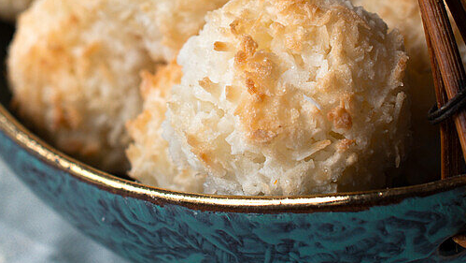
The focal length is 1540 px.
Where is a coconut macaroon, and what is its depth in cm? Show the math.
Pixel: (279, 101)
Opposite edges: (134, 136), (404, 70)
Apparent size = sqrt((404 - 134)^2 + (136 - 70)^2) = 278 px
Actual size ≈ 4.6 cm
Distance = focal length * actual size / apparent size = 1540 * 4.6 / 278 = 25.5 cm
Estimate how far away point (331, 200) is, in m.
0.248
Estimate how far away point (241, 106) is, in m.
0.253
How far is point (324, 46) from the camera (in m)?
0.256
